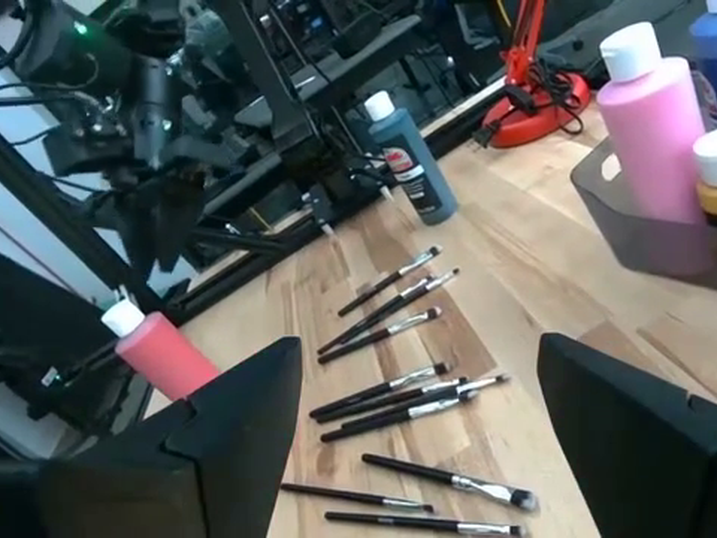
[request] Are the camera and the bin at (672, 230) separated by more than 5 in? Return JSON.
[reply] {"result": true}
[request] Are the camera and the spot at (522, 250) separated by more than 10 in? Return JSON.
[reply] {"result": true}
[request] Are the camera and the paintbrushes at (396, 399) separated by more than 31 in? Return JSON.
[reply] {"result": false}
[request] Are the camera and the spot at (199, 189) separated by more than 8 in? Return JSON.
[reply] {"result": true}
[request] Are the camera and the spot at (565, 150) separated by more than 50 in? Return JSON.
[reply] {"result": false}
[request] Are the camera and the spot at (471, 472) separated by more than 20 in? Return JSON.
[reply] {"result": false}
